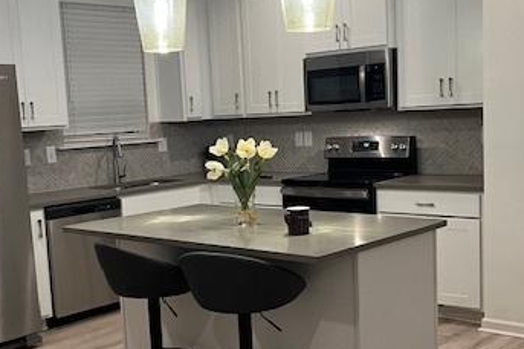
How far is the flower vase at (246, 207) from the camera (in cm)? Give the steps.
Edge pixels: (246, 195), (249, 226)
Real size: about 14.2 cm
Size in the image = sqrt((249 - 246)^2 + (226 - 195)^2) = 31 px
Focal length: about 730 px
Depth = focal length * real size / size in the image = 730 * 14.2 / 31 = 334.4 cm
